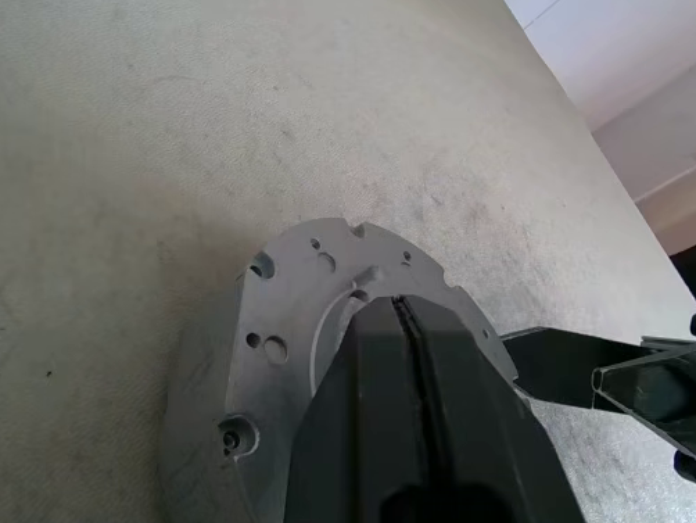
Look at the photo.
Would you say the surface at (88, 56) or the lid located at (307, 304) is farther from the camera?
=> The surface at (88, 56)
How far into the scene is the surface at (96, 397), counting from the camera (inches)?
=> Approx. 4 in
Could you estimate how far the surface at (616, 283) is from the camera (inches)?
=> Approx. 15 in
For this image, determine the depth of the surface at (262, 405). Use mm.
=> Approx. 92 mm
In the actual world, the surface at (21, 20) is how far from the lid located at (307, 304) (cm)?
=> Approx. 10 cm
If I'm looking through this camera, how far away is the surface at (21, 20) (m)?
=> Approx. 0.13 m
